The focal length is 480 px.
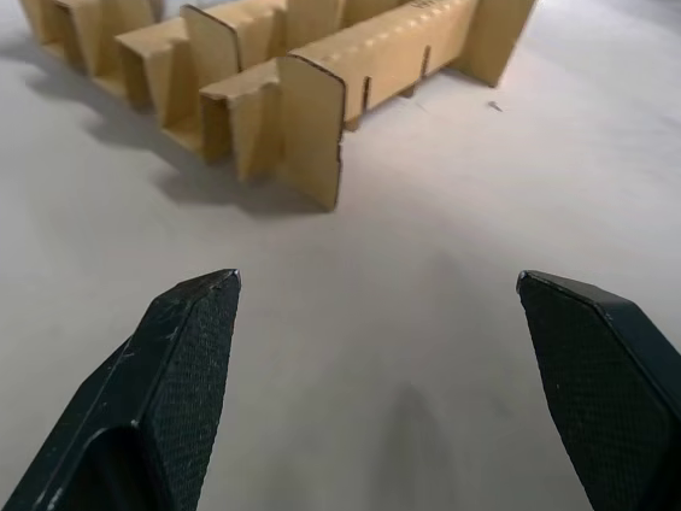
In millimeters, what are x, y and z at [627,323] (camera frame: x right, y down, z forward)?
(42, 10, 71)

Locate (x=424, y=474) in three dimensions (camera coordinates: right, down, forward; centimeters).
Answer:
(1.9, 5.0, 10.9)

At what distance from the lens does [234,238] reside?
152 millimetres

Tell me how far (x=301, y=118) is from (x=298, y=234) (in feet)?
0.120

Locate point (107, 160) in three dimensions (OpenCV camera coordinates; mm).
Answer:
(-84, -34, 170)

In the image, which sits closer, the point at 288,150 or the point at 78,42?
the point at 288,150

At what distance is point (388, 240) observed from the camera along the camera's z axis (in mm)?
159

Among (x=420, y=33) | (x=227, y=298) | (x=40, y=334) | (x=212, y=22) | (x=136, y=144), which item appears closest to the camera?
(x=227, y=298)

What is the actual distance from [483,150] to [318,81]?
9.6 cm

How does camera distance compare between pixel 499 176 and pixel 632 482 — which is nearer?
pixel 632 482

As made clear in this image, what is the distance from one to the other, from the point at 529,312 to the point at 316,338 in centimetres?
5.5

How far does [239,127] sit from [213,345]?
0.084 m

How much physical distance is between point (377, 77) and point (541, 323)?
134 mm

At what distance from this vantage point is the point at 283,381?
11.9 cm

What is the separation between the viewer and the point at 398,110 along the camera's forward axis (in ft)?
0.706

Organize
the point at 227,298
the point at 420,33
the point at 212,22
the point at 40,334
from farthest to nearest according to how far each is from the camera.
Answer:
1. the point at 420,33
2. the point at 212,22
3. the point at 40,334
4. the point at 227,298

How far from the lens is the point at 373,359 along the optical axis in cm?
12.7

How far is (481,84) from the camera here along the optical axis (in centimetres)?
24.3

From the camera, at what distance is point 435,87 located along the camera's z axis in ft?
0.770

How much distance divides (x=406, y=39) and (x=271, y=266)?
4.69 inches

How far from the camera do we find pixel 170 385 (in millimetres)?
65

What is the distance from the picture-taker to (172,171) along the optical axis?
0.169 m

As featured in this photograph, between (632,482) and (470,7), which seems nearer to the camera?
(632,482)
